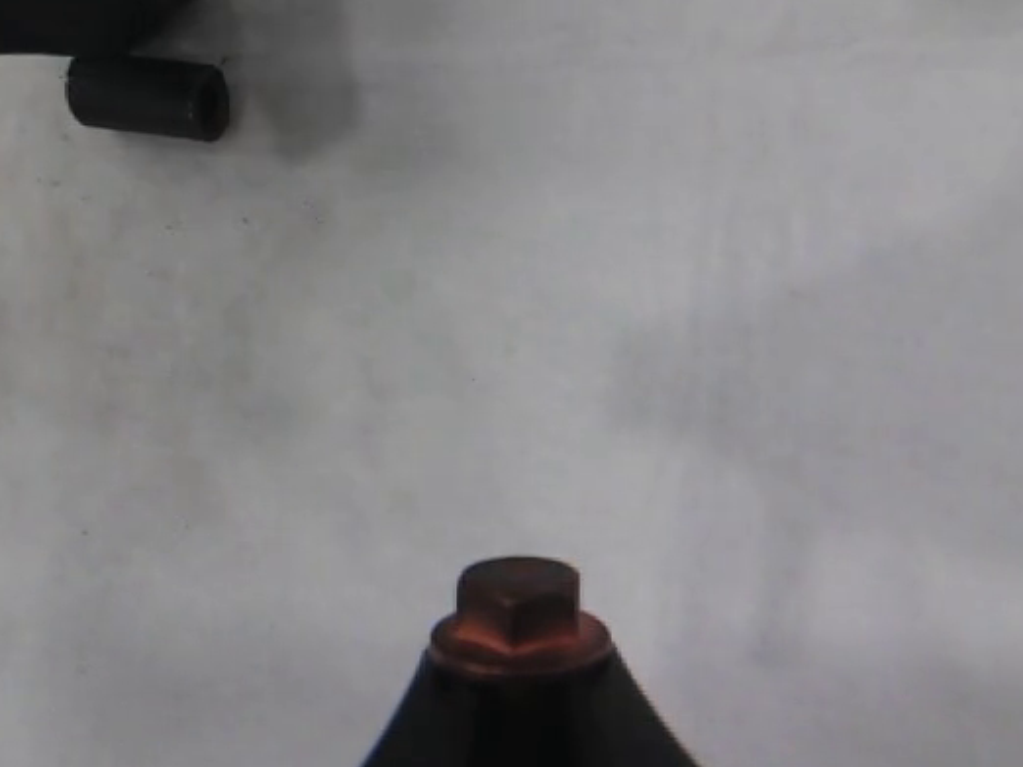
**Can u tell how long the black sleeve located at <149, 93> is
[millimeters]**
I make the black sleeve located at <149, 93> about 38 millimeters.

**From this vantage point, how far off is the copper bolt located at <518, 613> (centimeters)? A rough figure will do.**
I'd estimate 10 centimeters.

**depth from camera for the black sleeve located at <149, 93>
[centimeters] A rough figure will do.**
22 centimeters from the camera.

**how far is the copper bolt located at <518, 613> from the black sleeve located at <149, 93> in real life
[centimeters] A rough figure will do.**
About 18 centimeters apart.

